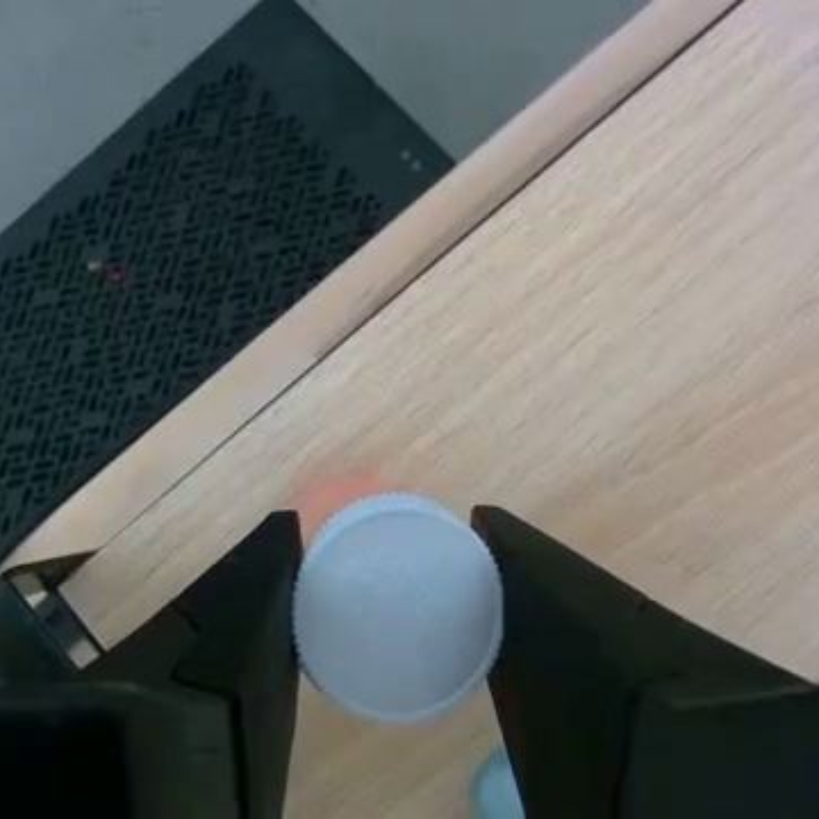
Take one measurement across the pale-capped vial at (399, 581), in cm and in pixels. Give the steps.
Actual span ≈ 2.7 cm
Opposite edges: (399, 494), (399, 722)
Span in pixels = 722 − 494 = 228 px
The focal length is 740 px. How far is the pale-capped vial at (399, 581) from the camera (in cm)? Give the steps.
Distance = focal length × actual span ÷ span in pixels = 740 × 2.7 ÷ 228 = 8.8 cm
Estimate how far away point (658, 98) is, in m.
0.150
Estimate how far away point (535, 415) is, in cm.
14.7
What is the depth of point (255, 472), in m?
0.149
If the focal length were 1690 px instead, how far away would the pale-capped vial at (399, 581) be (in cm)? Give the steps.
Distance = focal length × actual span ÷ span in pixels = 1690 × 2.7 ÷ 228 = 20.0 cm
